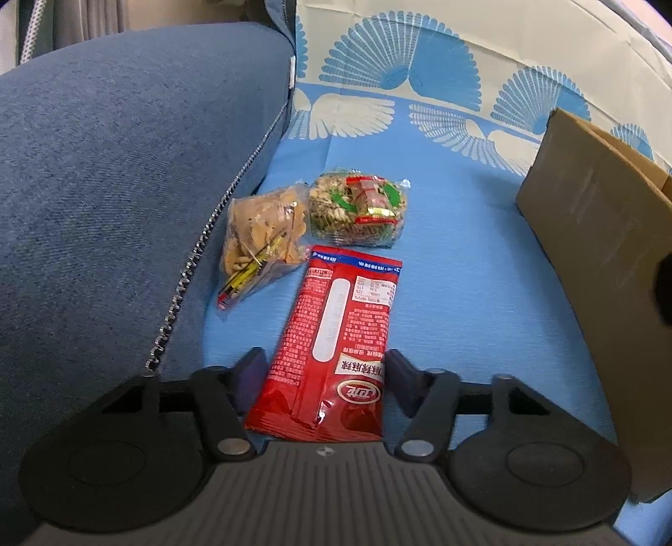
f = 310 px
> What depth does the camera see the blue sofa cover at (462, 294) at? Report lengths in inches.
8 inches, roughly.
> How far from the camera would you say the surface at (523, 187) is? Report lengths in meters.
It's 0.29 meters away.
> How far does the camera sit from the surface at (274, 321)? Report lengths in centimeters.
I'd estimate 19 centimeters.
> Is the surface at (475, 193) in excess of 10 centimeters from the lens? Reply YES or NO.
YES
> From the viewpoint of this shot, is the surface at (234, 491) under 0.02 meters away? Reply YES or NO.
NO
